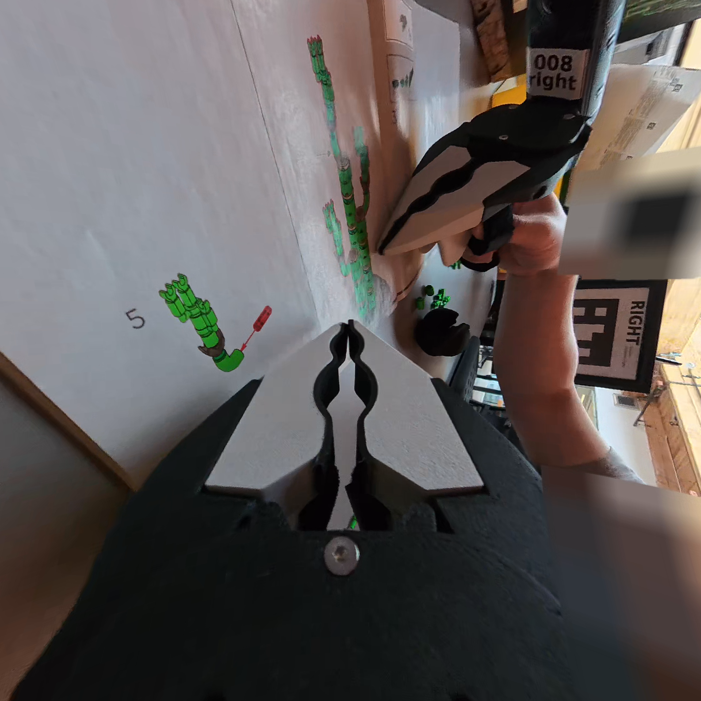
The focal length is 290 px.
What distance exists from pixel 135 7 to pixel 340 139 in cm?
8.8

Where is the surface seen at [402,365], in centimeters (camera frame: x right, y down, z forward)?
(1.8, 0.5, 10.2)

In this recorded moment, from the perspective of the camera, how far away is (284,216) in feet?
0.41

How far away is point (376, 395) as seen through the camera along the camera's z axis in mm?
89

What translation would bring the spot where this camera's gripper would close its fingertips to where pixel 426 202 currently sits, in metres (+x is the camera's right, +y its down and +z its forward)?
(0.051, -0.084, 0.043)

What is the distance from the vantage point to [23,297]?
64mm

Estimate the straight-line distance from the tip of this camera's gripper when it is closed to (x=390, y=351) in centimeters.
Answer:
4.9

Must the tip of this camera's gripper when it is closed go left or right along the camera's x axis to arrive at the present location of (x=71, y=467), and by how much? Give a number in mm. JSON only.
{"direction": "left", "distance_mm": 72}

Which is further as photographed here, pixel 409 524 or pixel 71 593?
pixel 71 593

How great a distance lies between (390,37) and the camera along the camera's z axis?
16.1cm

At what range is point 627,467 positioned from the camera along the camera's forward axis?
1.258 feet

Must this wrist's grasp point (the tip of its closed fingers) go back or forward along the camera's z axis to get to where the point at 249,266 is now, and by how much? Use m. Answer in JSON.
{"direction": "back", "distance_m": 0.039}

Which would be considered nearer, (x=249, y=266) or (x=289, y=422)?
(x=289, y=422)

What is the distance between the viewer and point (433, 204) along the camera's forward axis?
183mm

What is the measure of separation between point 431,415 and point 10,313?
3.98 inches

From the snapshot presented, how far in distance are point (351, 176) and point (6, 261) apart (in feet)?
0.46

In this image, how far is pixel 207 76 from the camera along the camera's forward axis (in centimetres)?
9.0

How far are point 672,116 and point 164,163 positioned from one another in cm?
91.8

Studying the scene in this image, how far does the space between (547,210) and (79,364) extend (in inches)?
11.34

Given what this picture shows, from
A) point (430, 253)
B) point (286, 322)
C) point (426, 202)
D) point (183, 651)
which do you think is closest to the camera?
point (183, 651)

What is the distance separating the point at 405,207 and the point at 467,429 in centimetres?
15.8

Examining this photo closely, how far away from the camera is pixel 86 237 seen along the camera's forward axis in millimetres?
72

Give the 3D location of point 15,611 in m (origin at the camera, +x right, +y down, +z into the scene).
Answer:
(-0.081, 0.063, 0.071)

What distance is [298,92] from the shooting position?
0.391 feet

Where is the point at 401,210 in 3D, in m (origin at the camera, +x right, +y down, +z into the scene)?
(0.033, -0.090, 0.189)

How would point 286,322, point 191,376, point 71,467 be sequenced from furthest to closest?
point 286,322
point 191,376
point 71,467
